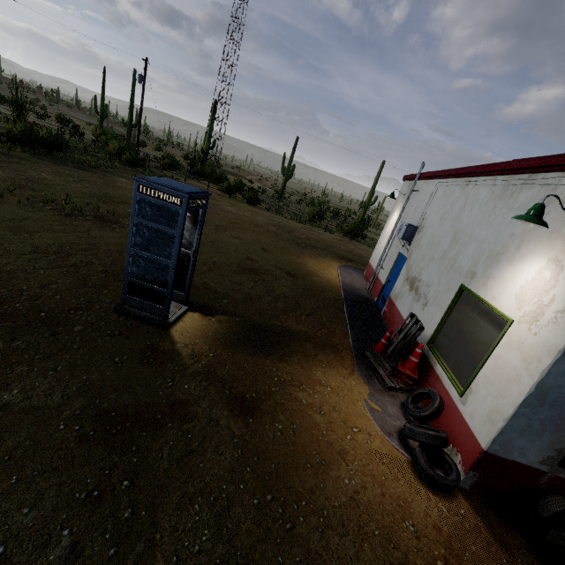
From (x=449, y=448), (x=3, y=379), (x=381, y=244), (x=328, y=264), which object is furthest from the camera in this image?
(x=328, y=264)

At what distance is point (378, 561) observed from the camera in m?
3.09

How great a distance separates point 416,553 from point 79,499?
374 centimetres

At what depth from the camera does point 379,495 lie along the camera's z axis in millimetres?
3797

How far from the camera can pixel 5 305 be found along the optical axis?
4922 mm

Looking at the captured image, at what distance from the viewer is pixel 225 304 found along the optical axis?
24.3 feet

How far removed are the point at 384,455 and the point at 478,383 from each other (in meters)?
1.93

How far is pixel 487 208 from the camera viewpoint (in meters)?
5.97

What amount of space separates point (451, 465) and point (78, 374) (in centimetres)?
583

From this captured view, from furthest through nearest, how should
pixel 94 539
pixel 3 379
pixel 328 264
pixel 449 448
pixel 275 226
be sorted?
1. pixel 275 226
2. pixel 328 264
3. pixel 449 448
4. pixel 3 379
5. pixel 94 539

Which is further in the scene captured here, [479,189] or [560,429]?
[479,189]

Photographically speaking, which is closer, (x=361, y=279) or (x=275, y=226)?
(x=361, y=279)

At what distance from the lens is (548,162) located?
4602mm

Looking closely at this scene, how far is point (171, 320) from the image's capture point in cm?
576

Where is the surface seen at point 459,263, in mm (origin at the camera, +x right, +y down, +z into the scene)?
(3963, -425, 6324)

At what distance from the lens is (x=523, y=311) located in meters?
4.22

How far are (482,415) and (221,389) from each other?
4.11m

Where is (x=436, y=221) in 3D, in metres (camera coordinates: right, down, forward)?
(4.48, -1.78, 8.21)

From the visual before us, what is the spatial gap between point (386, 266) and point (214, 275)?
6.83 metres

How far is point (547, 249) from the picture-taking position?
13.7 ft

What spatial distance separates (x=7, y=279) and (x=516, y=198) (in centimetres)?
988

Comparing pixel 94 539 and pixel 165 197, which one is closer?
pixel 94 539

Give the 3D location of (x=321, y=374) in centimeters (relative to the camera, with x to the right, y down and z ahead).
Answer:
(81, 191, 585)
